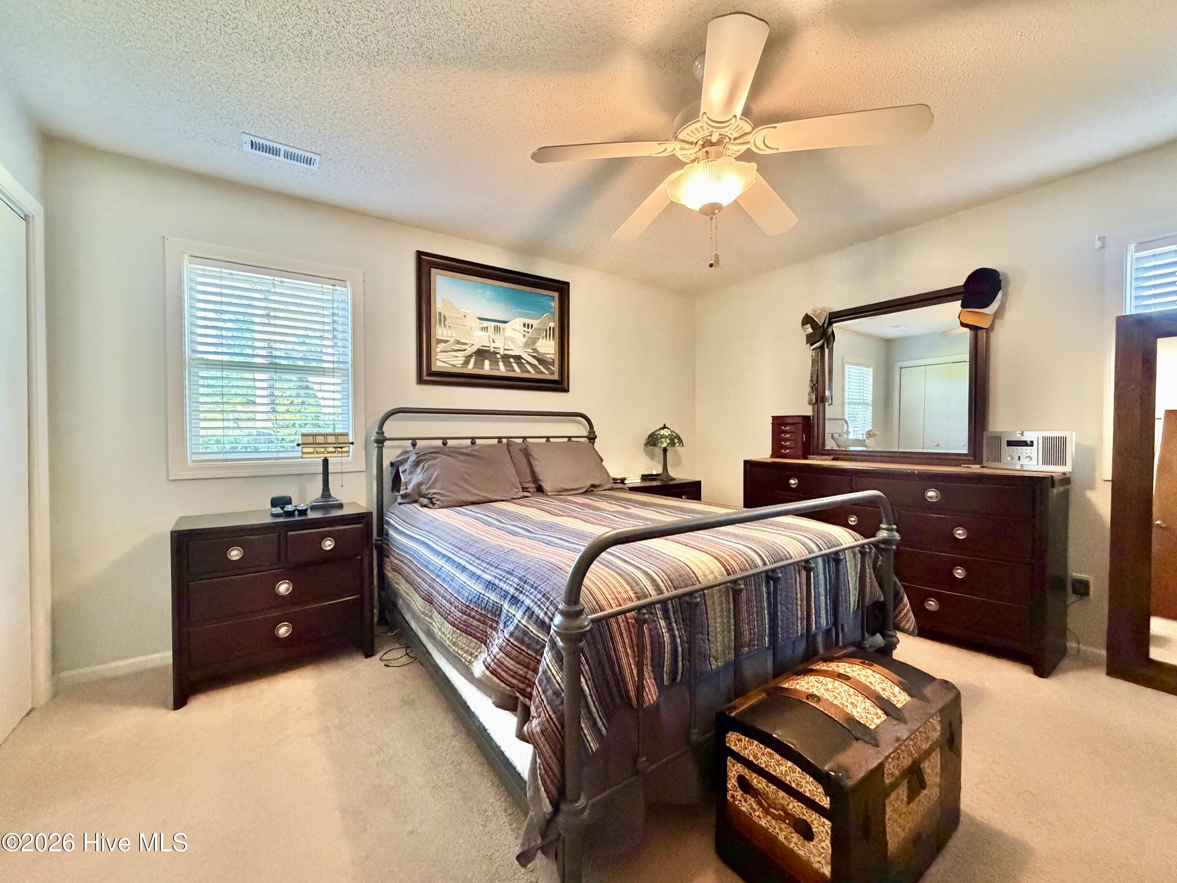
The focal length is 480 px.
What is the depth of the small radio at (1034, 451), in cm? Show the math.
Endpoints: (984, 448), (1073, 451)
Real size ≈ 47.3 cm
Size in pixels = √((1073 − 984)² + (451 − 448)²) = 89 px
Depth = focal length × real size ÷ size in pixels = 480 × 47.3 ÷ 89 = 255.1 cm
